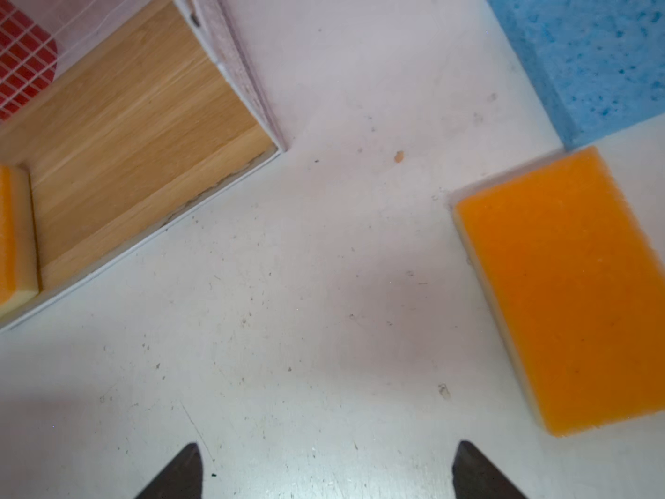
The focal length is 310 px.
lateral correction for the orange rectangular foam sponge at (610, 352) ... Right
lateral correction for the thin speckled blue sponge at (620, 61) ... Right
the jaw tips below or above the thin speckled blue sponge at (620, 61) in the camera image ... Below
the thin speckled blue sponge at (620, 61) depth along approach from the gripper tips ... 12.9 centimetres
